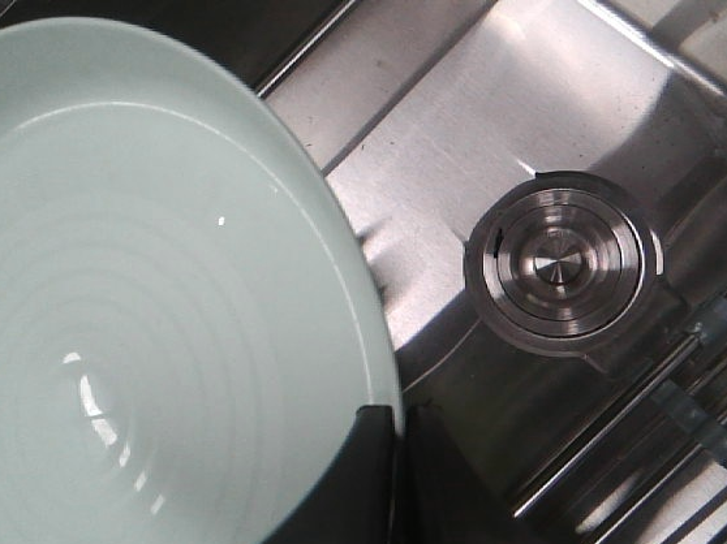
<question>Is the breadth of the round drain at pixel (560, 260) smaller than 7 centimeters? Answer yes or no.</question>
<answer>No.</answer>
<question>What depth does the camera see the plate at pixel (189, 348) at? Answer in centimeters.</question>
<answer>15.3 centimeters.</answer>
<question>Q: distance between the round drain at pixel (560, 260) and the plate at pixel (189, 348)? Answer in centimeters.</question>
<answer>35.8 centimeters.</answer>
